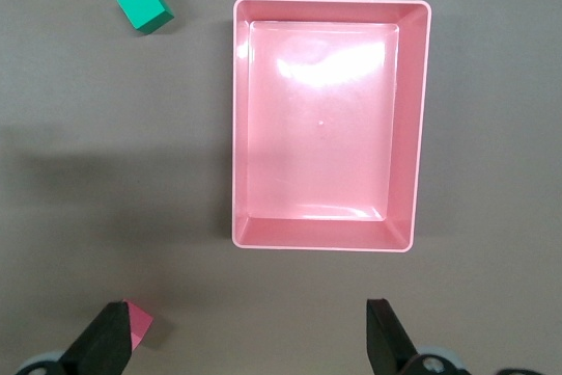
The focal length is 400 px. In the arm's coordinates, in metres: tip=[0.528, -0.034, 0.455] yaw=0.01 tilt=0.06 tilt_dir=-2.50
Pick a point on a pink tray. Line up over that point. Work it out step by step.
Pink tray: at (417, 127)
Going straight down, the gripper lands at: (280, 152)
Offset right in the image: about 0.177 m
Offset up in the image: about 0.044 m
Image right, in the arm's axes = (cos(yaw), sin(yaw)) = (cos(0.01), sin(0.01)) = (1.000, 0.010)
Image up, in the arm's axes = (-sin(yaw), cos(yaw)) = (-0.010, 1.000)
Move = offset right * image right + offset up * image up = 0.177 * (1.000, 0.010) + 0.044 * (-0.010, 1.000) = (0.177, 0.046) m
New position = tip + move = (0.528, -0.034) + (0.177, 0.046) = (0.705, 0.012) m
Distance to move = sqrt(0.177^2 + 0.046^2) = 0.183 m
Lined up already (within 0.02 m)? 0.183 >= 0.02, so no
